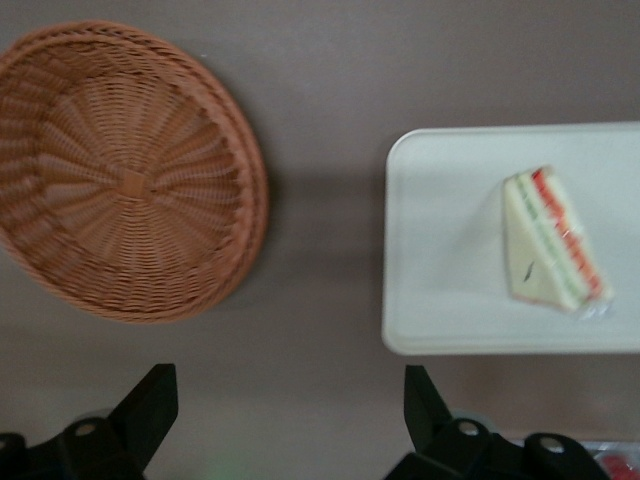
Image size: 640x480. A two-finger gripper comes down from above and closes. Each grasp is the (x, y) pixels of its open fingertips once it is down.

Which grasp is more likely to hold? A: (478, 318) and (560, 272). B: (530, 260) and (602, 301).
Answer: B

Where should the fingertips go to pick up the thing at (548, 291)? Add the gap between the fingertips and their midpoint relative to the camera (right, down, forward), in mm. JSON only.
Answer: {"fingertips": [[530, 316], [615, 269]], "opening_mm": 86, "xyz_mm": [239, 46, 370]}

